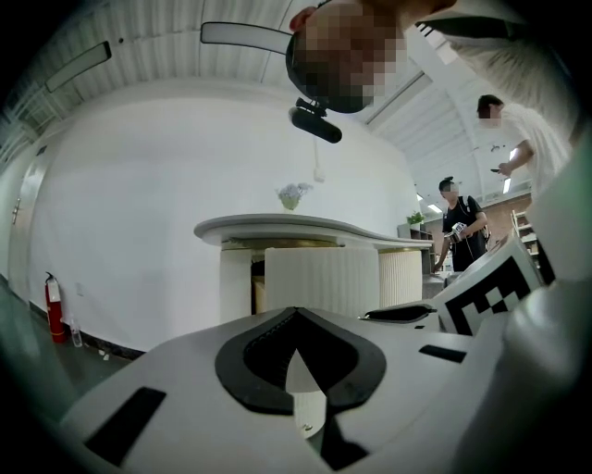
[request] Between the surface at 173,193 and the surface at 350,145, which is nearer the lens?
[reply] The nearer one is the surface at 173,193.
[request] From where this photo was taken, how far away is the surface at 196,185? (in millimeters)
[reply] 714 millimetres.
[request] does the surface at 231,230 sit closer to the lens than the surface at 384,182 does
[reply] Yes
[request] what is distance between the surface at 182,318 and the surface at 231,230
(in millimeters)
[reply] My estimate is 746 millimetres.
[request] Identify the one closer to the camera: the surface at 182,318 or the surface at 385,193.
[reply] The nearer one is the surface at 182,318.
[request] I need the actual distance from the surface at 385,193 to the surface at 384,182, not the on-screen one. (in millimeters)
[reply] Around 169 millimetres, point to point.
